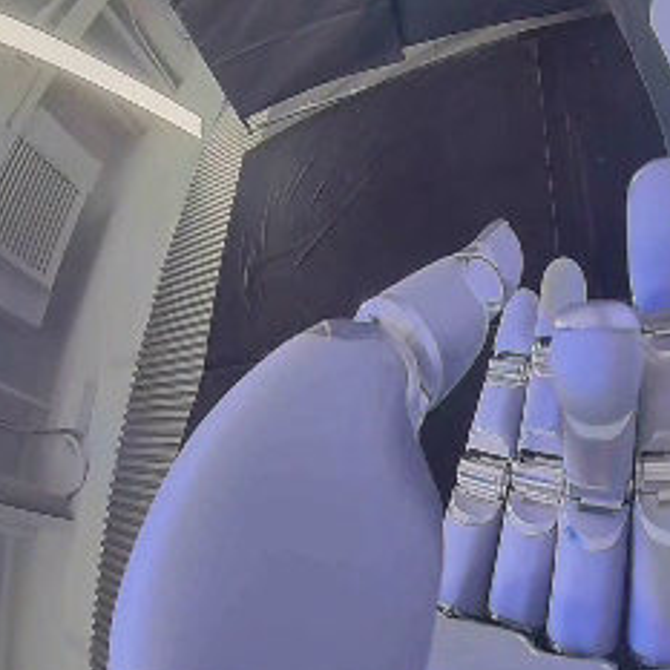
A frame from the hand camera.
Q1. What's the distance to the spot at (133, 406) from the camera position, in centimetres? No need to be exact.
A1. 129 cm

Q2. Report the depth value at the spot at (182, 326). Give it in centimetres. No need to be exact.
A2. 129 cm

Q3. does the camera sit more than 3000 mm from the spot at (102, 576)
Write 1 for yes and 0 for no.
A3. 0

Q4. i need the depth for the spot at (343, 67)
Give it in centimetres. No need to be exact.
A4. 124 cm

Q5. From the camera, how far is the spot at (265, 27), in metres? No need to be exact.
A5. 1.14 m

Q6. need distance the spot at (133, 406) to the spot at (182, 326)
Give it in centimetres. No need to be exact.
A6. 29 cm

